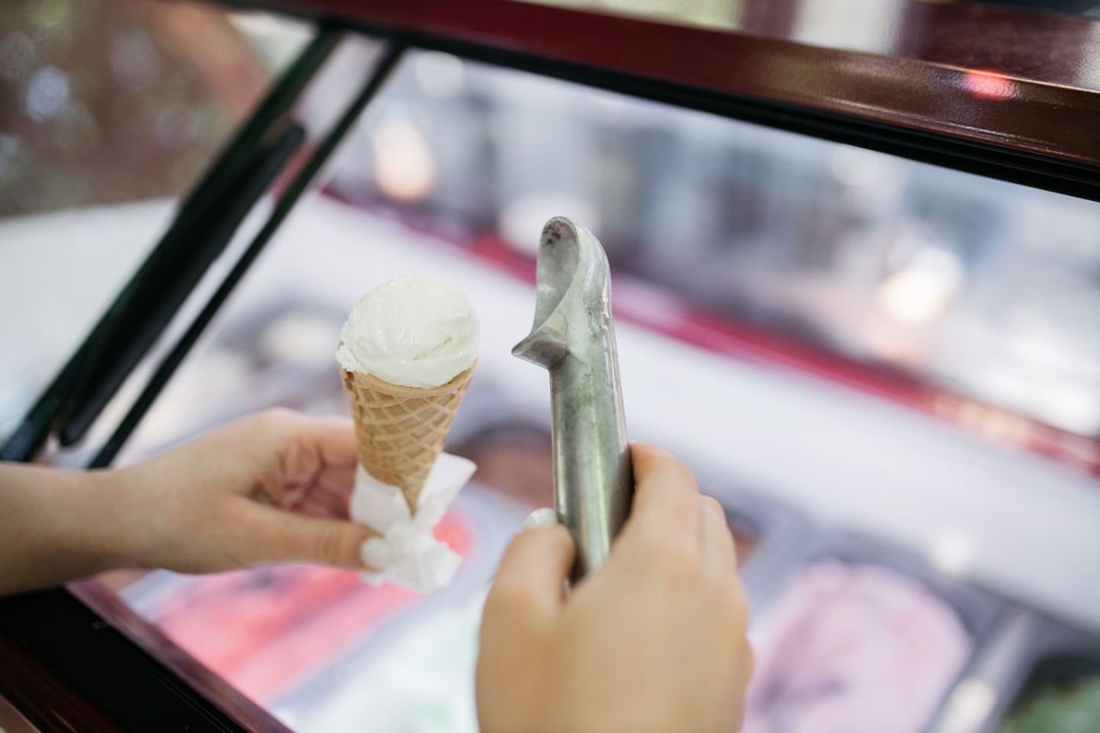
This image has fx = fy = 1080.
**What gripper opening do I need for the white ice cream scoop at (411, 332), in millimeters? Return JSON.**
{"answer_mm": 53}

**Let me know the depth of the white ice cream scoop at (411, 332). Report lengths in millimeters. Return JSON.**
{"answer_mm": 411}

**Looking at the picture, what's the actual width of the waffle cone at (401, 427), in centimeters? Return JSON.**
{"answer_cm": 5}

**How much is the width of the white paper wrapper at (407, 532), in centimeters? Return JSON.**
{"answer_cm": 5}

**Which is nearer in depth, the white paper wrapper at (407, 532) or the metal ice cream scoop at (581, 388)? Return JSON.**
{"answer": "metal ice cream scoop"}

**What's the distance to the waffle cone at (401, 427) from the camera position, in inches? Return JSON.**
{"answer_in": 18}

